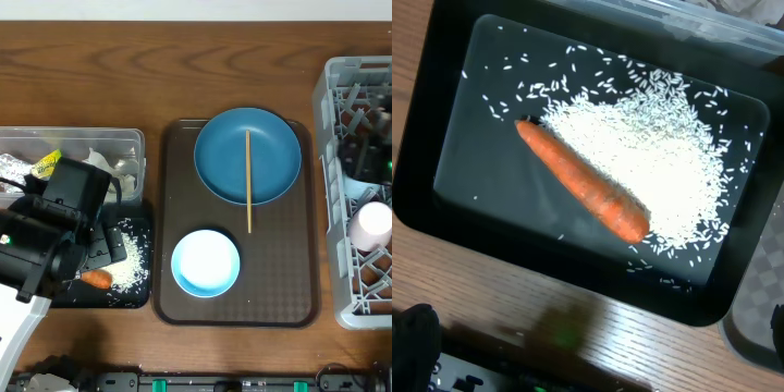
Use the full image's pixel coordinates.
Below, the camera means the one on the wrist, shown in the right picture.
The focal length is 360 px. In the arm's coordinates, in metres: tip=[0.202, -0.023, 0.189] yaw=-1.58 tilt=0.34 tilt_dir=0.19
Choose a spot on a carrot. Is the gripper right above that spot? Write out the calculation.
Carrot: at (578, 195)
Spot straight below the gripper: (618, 215)
Gap right in the image ≈ -0.030 m
Gap up in the image ≈ 0.013 m
Image right, in the arm's axes = (cos(yaw), sin(yaw)) = (cos(-1.58), sin(-1.58)) = (-0.009, -1.000)
Image up, in the arm's axes = (-sin(yaw), cos(yaw)) = (1.000, -0.009)
Move = gap right × image right + gap up × image up = -0.030 × (-0.009, -1.000) + 0.013 × (1.000, -0.009) = (0.013, 0.030) m
Target = tip + move = (0.202, -0.023) + (0.013, 0.030) = (0.215, 0.007) m
Distance to move = √(0.013² + 0.030²) = 0.033 m
Lined up (within 0.02 m)? 0.033 ≥ 0.02, so no
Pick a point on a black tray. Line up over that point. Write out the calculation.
Black tray: at (427, 163)
Spot straight below the gripper: (618, 215)
Gap right in the image ≈ -0.158 m
Gap up in the image ≈ 0.035 m
Image right, in the arm's axes = (cos(yaw), sin(yaw)) = (cos(-1.58), sin(-1.58)) = (-0.009, -1.000)
Image up, in the arm's axes = (-sin(yaw), cos(yaw)) = (1.000, -0.009)
Move = gap right × image right + gap up × image up = -0.158 × (-0.009, -1.000) + 0.035 × (1.000, -0.009) = (0.036, 0.158) m
Target = tip + move = (0.202, -0.023) + (0.036, 0.158) = (0.238, 0.135) m
Distance to move = √(0.036² + 0.158²) = 0.162 m
Lined up to begin with (within 0.02 m)? 0.162 ≥ 0.02, so no
